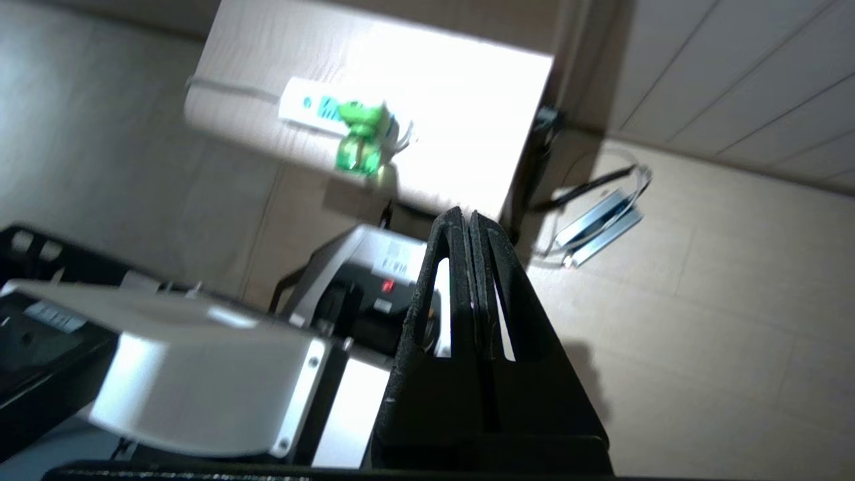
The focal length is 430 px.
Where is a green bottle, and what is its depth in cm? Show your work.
Location: (366, 119)
Opposite edges: (361, 173), (364, 105)
Size in pixels = sqrt((364 - 361)^2 + (173 - 105)^2) = 68 px
Physical size: about 7.5 cm
Depth = focal length * physical size / size in pixels = 430 * 7.5 / 68 = 47.4 cm
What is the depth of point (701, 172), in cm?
112.2
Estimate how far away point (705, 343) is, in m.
1.16
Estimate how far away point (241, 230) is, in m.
1.45
